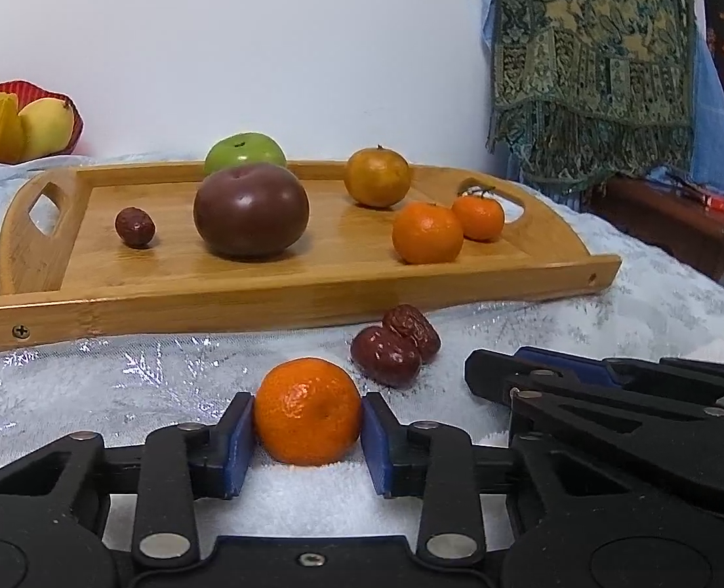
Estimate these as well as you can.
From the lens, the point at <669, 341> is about 27.8 cm away.
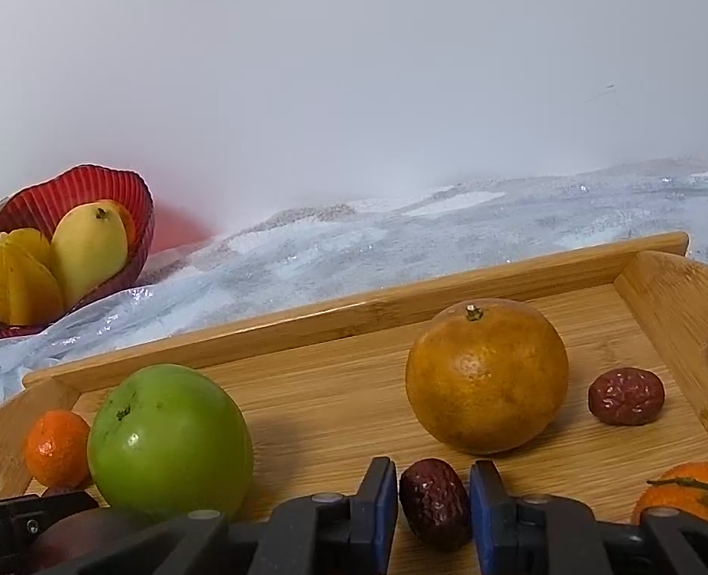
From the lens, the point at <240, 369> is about 28.0 cm away.
